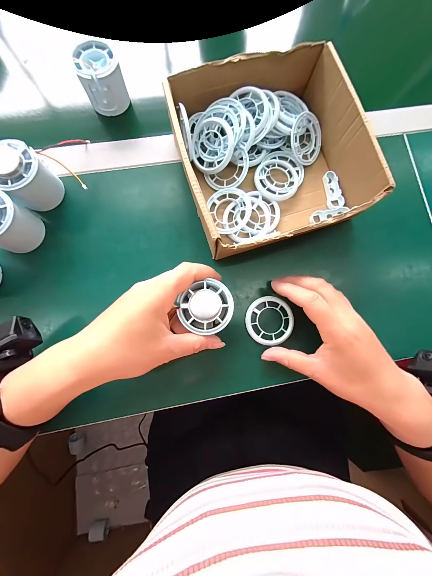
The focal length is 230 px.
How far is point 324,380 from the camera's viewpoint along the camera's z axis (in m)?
0.229

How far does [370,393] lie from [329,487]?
0.301 ft

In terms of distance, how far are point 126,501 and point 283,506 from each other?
1.002 metres

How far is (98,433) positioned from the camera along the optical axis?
879 millimetres

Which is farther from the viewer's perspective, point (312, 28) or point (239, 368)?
point (312, 28)

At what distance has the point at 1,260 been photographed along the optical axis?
0.268 m

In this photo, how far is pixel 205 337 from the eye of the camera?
0.224 m

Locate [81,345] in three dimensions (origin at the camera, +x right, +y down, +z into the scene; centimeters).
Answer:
(-11.1, 4.8, 18.8)

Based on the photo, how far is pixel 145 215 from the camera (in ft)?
0.964

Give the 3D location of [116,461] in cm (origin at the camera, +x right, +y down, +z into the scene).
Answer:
(-39.3, 68.5, 90.1)

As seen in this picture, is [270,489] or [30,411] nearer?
[30,411]

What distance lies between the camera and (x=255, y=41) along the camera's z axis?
2.521 ft

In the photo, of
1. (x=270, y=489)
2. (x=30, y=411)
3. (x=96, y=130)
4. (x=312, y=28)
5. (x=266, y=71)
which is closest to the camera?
(x=30, y=411)

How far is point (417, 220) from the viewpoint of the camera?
1.023 feet

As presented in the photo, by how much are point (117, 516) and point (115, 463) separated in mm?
168

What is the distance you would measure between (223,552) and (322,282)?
23.3 cm

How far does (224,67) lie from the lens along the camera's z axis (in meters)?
0.251

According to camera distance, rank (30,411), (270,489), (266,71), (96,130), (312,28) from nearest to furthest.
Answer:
(30,411) → (270,489) → (266,71) → (96,130) → (312,28)

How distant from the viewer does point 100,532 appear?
0.803 m

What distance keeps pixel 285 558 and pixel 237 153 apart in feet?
1.207

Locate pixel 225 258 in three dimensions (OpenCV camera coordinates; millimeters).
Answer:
(11, -37, 284)

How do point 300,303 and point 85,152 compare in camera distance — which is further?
point 85,152

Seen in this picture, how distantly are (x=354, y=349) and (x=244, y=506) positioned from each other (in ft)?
0.539
